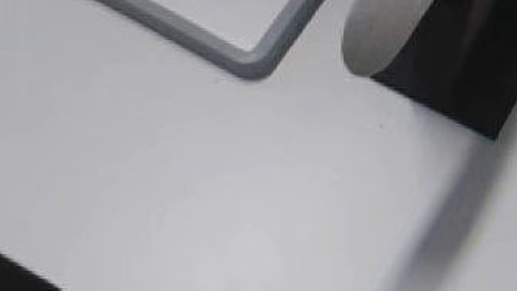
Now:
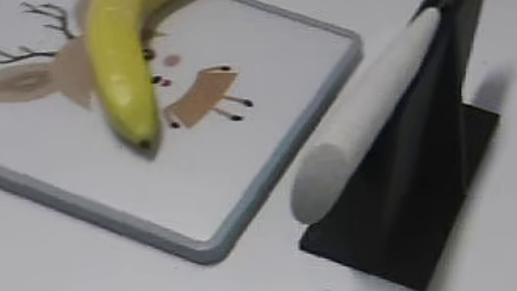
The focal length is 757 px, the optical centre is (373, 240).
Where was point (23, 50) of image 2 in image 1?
out of view
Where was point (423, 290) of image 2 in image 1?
[494, 136]
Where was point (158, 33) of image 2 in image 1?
out of view
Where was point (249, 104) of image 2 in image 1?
out of view
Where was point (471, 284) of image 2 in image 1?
out of view
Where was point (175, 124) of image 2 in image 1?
out of view
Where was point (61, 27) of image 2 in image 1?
out of view
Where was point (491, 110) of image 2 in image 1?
out of view
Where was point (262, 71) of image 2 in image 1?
out of view
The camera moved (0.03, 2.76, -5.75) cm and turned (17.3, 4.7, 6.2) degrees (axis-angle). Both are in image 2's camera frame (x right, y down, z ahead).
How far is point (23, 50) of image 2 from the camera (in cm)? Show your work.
In image 1: out of view, so can't triangulate
Depth by eye ≈ 50.5 cm
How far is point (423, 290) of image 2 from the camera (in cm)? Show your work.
In image 1: (494, 136)
Lens distortion: small
Corrected for the turn = (494, 136) rotated by (-17.3, -4.7, -6.2) degrees = (431, 357)
Parallax in y = 357 − 290 = 67 px
Pixels from centre = 357 − 240 = 117 px
Depth = (focal length × move down − pixels from centre × move ahead) / parallax = (757 × 2.76 − 117 × (-5.75)) / 67 = (2089.32 − (-672.75)) / 67 = 2762.07 / 67 = 41.2 cm
